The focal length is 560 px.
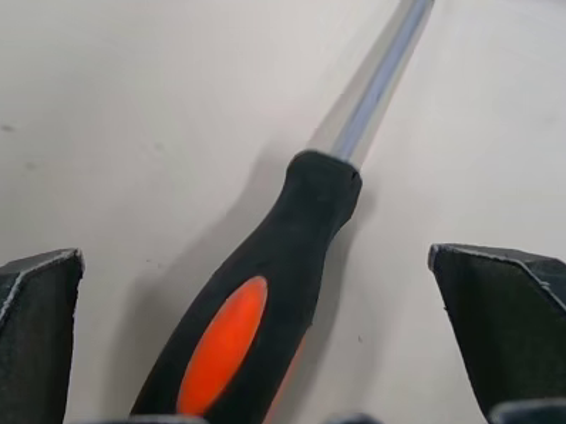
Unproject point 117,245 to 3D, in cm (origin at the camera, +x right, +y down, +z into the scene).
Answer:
(-3.8, 0.8, 12.5)

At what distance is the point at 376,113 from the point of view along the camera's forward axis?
0.513ft

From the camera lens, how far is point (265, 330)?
10.8 cm

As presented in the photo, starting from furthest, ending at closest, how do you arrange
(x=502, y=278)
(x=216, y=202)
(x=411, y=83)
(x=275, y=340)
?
(x=411, y=83), (x=216, y=202), (x=275, y=340), (x=502, y=278)

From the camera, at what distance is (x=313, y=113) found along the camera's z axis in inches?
6.07

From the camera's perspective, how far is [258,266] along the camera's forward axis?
4.70 inches

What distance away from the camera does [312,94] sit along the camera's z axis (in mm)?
158

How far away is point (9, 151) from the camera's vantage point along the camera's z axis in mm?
137

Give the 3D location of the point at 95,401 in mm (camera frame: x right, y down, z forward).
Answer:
(-36, 37, 104)

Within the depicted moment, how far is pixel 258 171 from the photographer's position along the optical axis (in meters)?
0.142

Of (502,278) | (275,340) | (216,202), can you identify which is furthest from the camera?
(216,202)

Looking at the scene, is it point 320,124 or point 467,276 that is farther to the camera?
point 320,124

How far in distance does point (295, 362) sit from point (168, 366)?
26mm

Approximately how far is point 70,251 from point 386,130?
89 mm

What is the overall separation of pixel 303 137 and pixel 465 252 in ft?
0.213

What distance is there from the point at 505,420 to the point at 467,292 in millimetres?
45

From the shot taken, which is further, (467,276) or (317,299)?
(317,299)

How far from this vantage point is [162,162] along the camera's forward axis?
14.1 cm

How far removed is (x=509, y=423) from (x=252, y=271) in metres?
0.071

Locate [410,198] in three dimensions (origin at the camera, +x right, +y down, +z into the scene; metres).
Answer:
(0.030, -0.003, 0.141)

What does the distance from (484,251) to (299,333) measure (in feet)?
0.128

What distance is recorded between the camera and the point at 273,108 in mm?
154

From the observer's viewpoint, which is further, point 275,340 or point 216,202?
point 216,202
